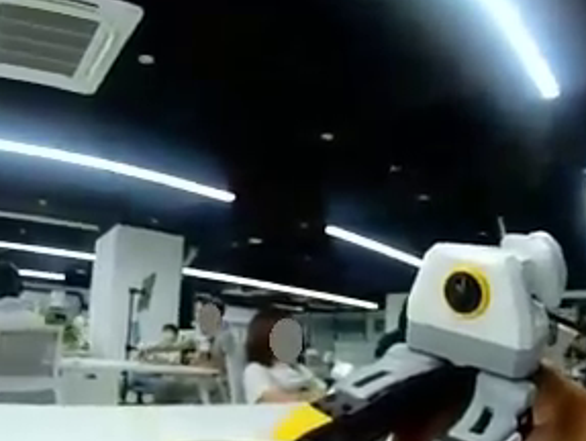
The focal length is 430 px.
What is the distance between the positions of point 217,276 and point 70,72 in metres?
3.561

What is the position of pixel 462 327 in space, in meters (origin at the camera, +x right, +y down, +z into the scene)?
(0.089, 0.051, 0.209)

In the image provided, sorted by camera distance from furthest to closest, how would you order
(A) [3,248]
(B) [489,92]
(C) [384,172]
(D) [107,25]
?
(A) [3,248] → (C) [384,172] → (B) [489,92] → (D) [107,25]

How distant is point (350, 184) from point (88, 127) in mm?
2461

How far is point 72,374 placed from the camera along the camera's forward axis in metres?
2.305

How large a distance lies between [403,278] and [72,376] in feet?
14.280

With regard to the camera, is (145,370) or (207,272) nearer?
(145,370)

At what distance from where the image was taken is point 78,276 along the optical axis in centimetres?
547.9

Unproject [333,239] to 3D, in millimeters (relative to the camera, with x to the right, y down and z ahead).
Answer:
(531, 246, 5682)

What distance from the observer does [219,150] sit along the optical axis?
3760mm

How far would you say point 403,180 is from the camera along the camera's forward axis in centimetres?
409.4

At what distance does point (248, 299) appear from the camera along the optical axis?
17.639 feet

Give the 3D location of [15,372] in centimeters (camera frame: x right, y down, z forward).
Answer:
(-147.0, 72.0, 184.2)

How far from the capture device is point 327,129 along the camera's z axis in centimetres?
340.7

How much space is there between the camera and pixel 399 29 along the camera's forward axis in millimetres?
2305

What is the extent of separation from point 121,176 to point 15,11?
2635 mm

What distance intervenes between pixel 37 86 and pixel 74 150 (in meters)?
1.020

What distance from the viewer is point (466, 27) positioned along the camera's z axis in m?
2.186

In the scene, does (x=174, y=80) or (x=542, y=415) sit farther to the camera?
(x=174, y=80)

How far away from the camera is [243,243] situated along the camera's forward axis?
5.579 m

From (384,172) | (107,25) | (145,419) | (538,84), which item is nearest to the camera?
(145,419)

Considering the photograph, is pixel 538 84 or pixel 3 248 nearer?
pixel 538 84

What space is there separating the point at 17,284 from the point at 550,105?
3.583 m
